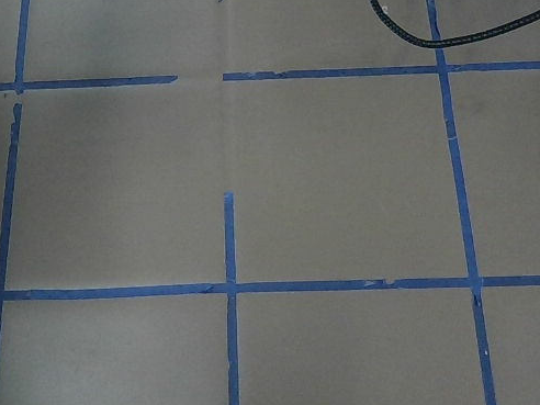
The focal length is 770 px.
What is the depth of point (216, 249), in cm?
80.2
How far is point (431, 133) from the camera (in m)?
0.841
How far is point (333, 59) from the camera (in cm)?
88.5
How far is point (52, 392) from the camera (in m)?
0.751
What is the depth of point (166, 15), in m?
0.922
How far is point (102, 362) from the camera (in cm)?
76.4
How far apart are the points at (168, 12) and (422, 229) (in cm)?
38.3
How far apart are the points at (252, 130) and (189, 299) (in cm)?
19.6
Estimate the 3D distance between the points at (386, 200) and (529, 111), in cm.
19.3
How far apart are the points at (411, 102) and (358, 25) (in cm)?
11.0
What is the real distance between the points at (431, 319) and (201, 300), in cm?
23.1
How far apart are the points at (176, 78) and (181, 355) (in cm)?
30.6
